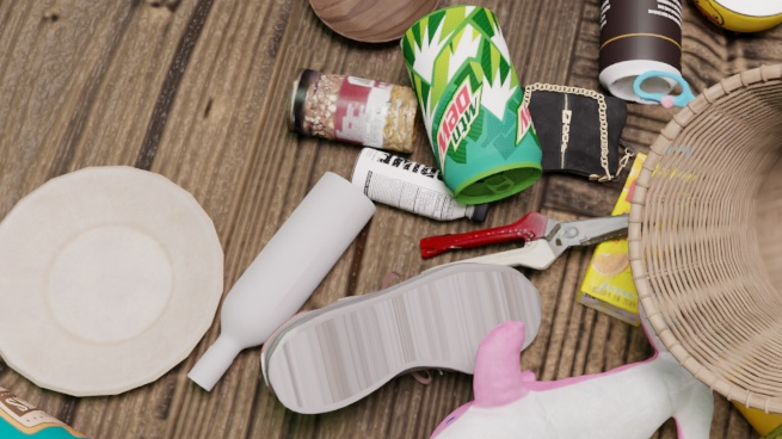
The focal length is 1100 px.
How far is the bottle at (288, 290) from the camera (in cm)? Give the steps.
Edge pixels: (358, 187), (195, 385)
Actual size ≈ 20.6 cm
Apparent size = √((358 − 195)² + (385 − 187)²) = 256 px
Depth = focal length × actual size / apparent size = 1100 × 20.6 / 256 = 88.5 cm
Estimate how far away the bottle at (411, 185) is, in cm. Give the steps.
Edge pixels: (354, 167), (488, 209)
Actual size ≈ 11.8 cm
Apparent size = √((488 − 354)² + (209 − 167)²) = 140 px
Depth = focal length × actual size / apparent size = 1100 × 11.8 / 140 = 92.7 cm
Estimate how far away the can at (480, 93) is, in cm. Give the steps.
Edge pixels: (441, 8), (505, 198)
Actual size ≈ 16.3 cm
Apparent size = √((505 − 441)² + (198 − 8)²) = 200 px
Depth = focal length × actual size / apparent size = 1100 × 16.3 / 200 = 89.7 cm
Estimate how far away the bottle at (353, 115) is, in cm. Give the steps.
Edge pixels: (291, 99), (415, 121)
Actual size ≈ 10.6 cm
Apparent size = √((415 − 291)² + (121 − 99)²) = 126 px
Depth = focal length × actual size / apparent size = 1100 × 10.6 / 126 = 92.5 cm
